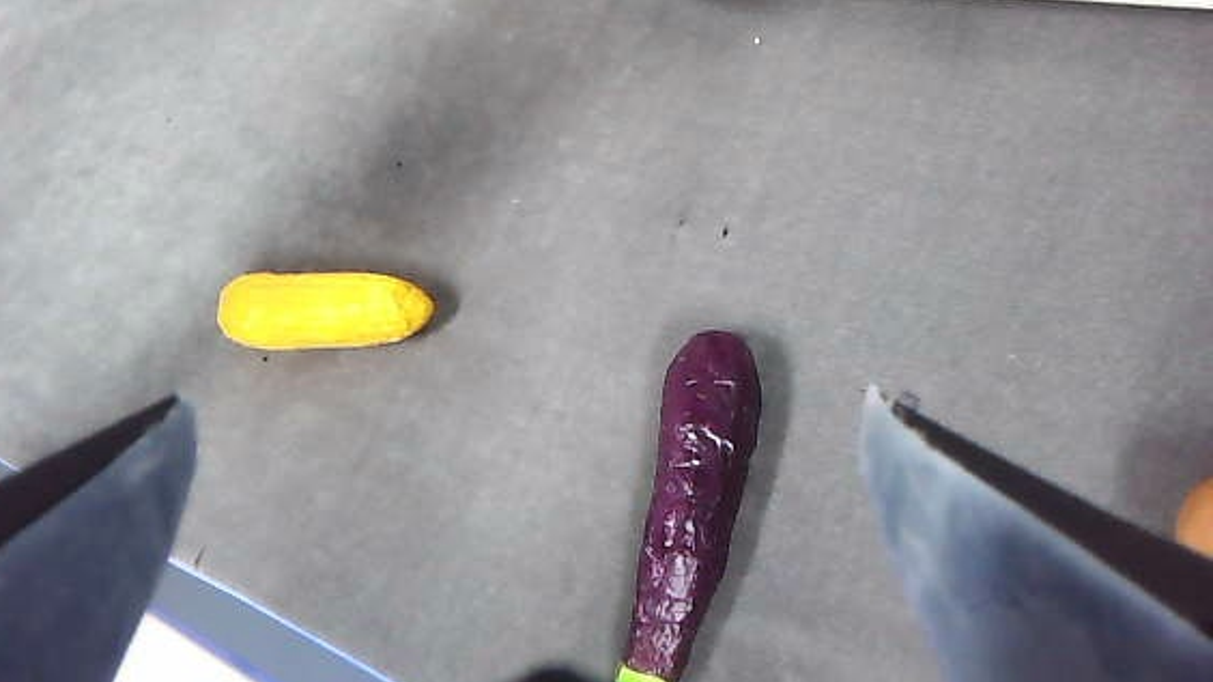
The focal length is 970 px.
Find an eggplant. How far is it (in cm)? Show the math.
Pixel: (708, 418)
Opposite edges: (645, 524), (730, 538)
Apparent size = √((730 - 645)² + (538 - 524)²) = 86 px
Actual size ≈ 3.5 cm
Distance from the camera = focal length · actual size / apparent size = 970 · 3.5 / 86 = 39.5 cm
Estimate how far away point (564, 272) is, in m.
0.51
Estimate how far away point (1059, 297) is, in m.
0.41
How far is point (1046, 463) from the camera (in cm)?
38.1
